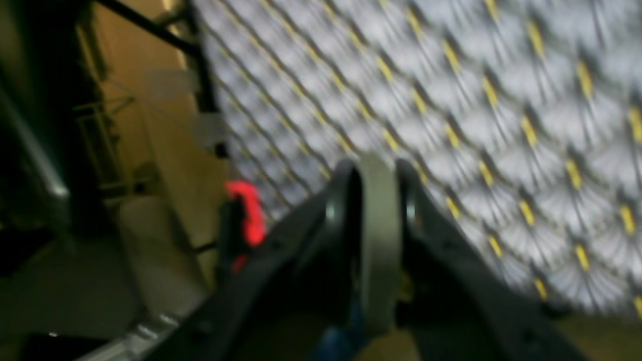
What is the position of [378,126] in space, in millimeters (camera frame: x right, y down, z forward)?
(35, -32, 241)

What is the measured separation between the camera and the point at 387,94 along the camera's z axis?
23.2cm

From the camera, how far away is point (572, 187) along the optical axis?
0.540 ft

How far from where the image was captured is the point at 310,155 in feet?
0.978

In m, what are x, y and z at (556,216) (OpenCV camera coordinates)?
(0.107, 0.016, 0.172)

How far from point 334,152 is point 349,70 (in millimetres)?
55

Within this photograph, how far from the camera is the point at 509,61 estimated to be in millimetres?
175

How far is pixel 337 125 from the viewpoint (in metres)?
0.270

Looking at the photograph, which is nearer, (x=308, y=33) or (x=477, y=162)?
(x=477, y=162)

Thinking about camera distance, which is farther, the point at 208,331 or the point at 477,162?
the point at 477,162

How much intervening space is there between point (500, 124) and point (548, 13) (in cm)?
4.9

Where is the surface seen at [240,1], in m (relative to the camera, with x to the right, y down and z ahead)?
(-0.059, -0.135, 0.325)

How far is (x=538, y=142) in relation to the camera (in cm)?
17.2

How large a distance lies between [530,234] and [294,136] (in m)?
0.182

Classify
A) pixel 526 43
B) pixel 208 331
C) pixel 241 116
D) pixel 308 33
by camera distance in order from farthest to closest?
pixel 241 116
pixel 308 33
pixel 526 43
pixel 208 331

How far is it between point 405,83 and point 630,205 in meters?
0.123

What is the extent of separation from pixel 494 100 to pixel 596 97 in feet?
0.142

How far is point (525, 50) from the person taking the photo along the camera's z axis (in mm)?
169

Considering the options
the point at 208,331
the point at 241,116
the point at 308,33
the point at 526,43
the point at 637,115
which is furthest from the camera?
the point at 241,116

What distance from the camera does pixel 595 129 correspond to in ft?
0.504

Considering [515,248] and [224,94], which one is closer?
[515,248]

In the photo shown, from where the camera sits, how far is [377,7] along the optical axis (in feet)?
0.740
